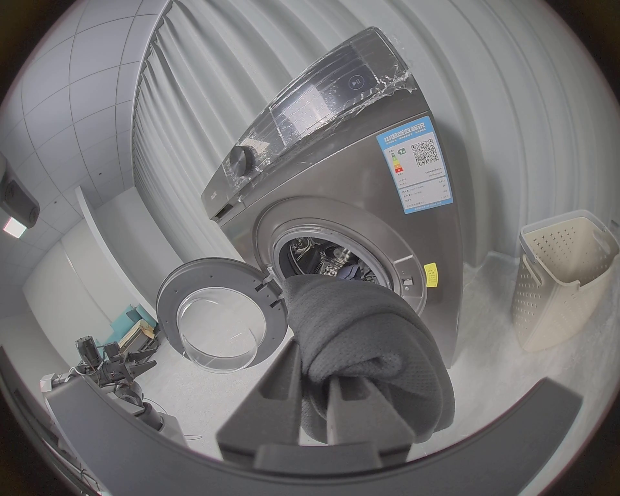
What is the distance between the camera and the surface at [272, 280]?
528 mm
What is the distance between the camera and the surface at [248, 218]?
395 mm
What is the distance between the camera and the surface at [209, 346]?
482 mm
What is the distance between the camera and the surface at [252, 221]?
395 mm
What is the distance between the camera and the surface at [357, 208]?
248 mm
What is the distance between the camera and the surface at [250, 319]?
505 mm
